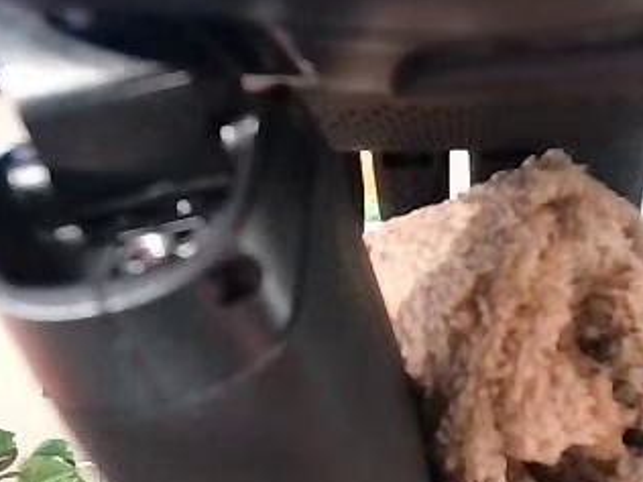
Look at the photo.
camera to the point at (x=601, y=163) distance pls
Answer: It's about 83 mm away.
If I'm looking through this camera, how far away is the point at (x=310, y=257)?
Answer: The depth is 66 mm.
What's the straight distance from the point at (x=96, y=47) over to the point at (x=310, y=257)?
Answer: Approximately 26 mm.
